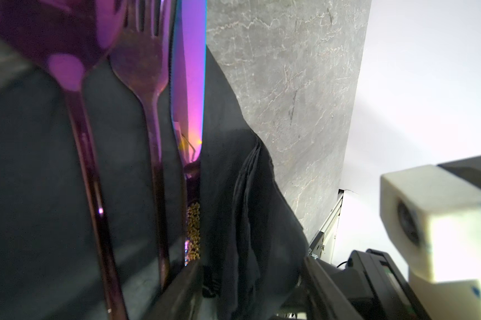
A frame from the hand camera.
In the gripper's forward direction, the gap from the tips to the purple spoon located at (64,33) measures 0.4 inches.
In the eye-in-hand camera, the up/down gap between the gripper's aim and the purple spoon located at (64,33) is 3.8 inches up.
Measured sideways from the fingers, the position of the purple spoon located at (64,33) is 2.3 inches to the left.
